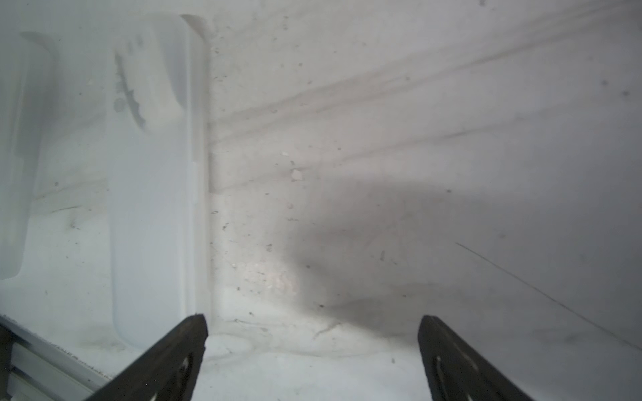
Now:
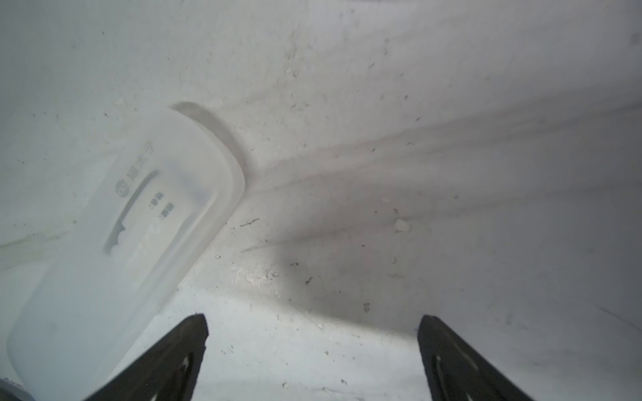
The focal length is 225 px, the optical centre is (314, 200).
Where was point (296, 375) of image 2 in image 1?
[215, 307]
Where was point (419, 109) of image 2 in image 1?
[313, 72]
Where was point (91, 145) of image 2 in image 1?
[68, 116]
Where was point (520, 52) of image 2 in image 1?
[393, 18]
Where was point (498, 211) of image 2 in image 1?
[375, 157]
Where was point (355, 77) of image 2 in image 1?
[264, 47]
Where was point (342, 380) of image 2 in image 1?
[250, 311]
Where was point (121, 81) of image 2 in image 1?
[91, 62]
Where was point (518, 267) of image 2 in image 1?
[391, 207]
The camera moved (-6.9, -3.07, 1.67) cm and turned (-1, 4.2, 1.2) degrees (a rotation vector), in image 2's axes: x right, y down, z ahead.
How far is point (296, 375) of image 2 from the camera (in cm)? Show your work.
Match in image 1: (215, 307)
Lens distortion: small, but non-square pixels can throw off triangulation
Depth ≈ 13.7 cm
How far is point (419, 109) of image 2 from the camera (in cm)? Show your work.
Match in image 1: (313, 72)
Lens distortion: small, but non-square pixels can throw off triangulation
Depth ≈ 12.1 cm
